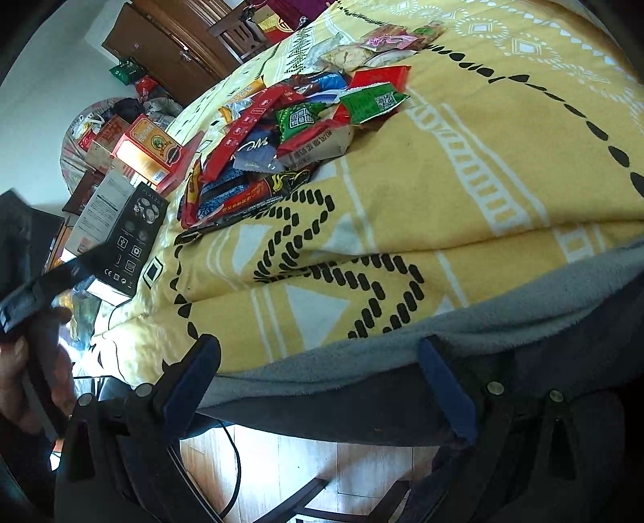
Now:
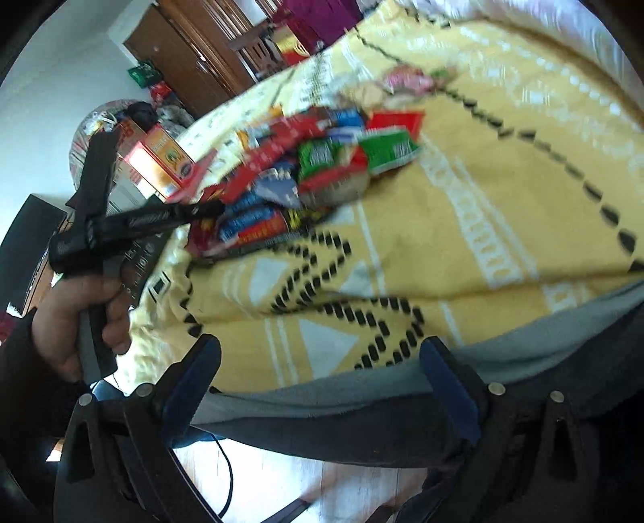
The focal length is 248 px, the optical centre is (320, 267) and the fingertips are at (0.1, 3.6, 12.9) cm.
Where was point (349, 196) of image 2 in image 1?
[332, 153]
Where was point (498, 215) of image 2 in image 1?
[495, 155]
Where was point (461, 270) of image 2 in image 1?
[457, 215]
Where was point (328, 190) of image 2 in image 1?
[308, 148]
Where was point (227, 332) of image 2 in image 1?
[214, 307]
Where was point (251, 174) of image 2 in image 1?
[230, 147]
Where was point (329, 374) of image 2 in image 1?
[320, 344]
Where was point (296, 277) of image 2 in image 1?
[277, 240]
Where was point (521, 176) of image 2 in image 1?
[517, 115]
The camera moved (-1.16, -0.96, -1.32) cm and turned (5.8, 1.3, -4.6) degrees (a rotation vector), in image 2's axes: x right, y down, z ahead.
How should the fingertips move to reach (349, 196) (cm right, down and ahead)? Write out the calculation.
Same point in image 1: (332, 153)
Lens distortion: small
Without the rotation = (332, 153) rotated by (-5.8, -1.3, 4.6) degrees = (334, 183)
Parallax in x = 334 - 349 = -15 px
Pixels from centre = 334 - 320 = 14 px
Depth = (focal length × move right - pixels from centre × move ahead) / parallax = (248 × (-1.16) - 14 × (-1.32)) / (-15) = (-287.68 - (-18.48)) / (-15) = -269.2 / (-15) = 17.9 cm
Right of the camera ≈ 2.2 cm
Down from the camera ≈ -5.3 cm
Offset = (right, down, depth) - fingertips = (2.2, -5.3, 17.9) - (0.1, 3.6, 12.9) = (2.1, -8.9, 5.0) cm
If I closed now, would that point be between the fingertips? no
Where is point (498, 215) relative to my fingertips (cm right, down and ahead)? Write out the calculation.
Same point in image 1: (495, 155)
Lens distortion: too large to triangulate
Depth by eye ≈ 11.1 cm
Right of the camera ≈ 10.1 cm
Down from the camera ≈ -3.0 cm
Offset = (right, down, depth) - fingertips = (10.1, -3.0, 11.1) - (0.1, 3.6, 12.9) = (10.0, -6.6, -1.8) cm
If I closed now, would that point be between the fingertips? no
